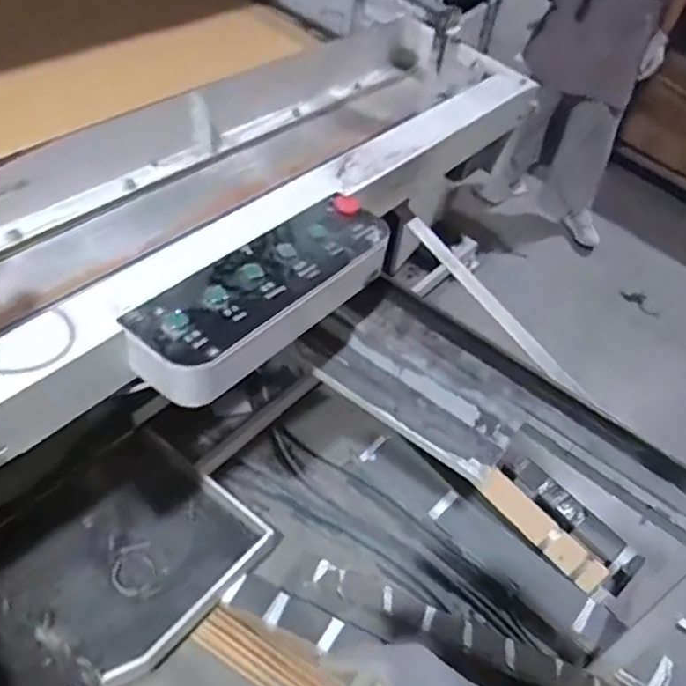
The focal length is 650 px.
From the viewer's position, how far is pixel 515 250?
254.1 centimetres

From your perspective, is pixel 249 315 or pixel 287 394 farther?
pixel 287 394

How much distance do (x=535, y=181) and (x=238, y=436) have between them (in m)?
1.790

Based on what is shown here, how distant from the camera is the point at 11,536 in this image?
4.591 ft

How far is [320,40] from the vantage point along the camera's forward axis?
1396 mm

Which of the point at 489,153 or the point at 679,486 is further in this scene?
the point at 489,153

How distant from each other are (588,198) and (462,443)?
1.974 metres

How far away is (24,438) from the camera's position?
81.9 centimetres

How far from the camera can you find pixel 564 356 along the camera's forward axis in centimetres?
280.8

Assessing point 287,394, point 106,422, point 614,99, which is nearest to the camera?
point 106,422

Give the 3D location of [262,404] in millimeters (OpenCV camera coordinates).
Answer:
(-222, 182, 1866)

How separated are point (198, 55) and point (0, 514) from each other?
102.6 centimetres

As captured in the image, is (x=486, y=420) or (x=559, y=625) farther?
(x=559, y=625)

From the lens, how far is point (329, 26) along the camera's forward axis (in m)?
1.386

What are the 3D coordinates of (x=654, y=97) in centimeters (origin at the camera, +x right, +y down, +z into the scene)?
(116.9, -90.8, 243.8)

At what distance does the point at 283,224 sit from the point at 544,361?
540mm

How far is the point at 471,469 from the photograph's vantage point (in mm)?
1081

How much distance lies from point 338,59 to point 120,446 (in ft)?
3.254

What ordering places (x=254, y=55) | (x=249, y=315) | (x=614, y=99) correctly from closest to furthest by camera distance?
1. (x=249, y=315)
2. (x=254, y=55)
3. (x=614, y=99)

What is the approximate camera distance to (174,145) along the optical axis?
1156mm

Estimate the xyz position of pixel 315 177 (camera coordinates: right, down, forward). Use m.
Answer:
(-0.040, -0.270, 1.130)

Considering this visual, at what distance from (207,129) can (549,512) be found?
1.240 metres

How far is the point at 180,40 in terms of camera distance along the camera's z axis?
4.581 feet
